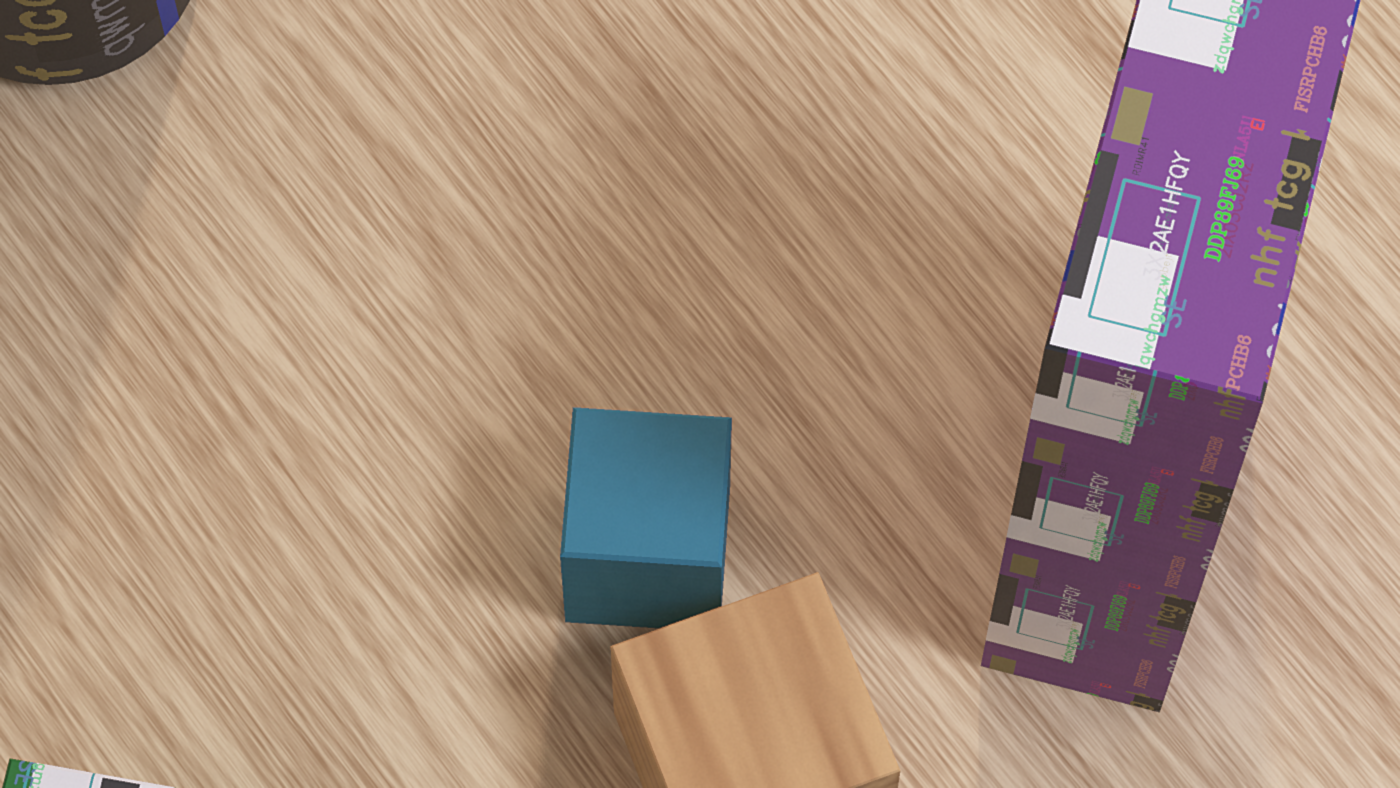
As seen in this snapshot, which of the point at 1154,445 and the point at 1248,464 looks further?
the point at 1248,464

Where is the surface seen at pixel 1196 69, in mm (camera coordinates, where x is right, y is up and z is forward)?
(91, 59, 785)

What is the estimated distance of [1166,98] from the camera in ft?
2.57

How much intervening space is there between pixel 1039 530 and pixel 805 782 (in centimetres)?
7.4

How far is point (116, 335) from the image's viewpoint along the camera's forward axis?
96.1 centimetres

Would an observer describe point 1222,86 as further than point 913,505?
No

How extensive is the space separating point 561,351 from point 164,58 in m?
0.12

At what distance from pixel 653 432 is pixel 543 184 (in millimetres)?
93

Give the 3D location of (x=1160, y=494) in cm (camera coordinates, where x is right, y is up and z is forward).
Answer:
(8.7, -1.9, 81.4)

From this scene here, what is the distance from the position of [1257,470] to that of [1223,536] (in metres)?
0.02

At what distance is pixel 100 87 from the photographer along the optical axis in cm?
98.4

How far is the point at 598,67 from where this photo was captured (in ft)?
3.24

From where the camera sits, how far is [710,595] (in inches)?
35.91

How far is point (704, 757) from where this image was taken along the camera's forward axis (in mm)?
876

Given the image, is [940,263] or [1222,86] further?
[940,263]

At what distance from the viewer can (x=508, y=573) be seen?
37.01 inches

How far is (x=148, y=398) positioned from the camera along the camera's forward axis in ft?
3.13
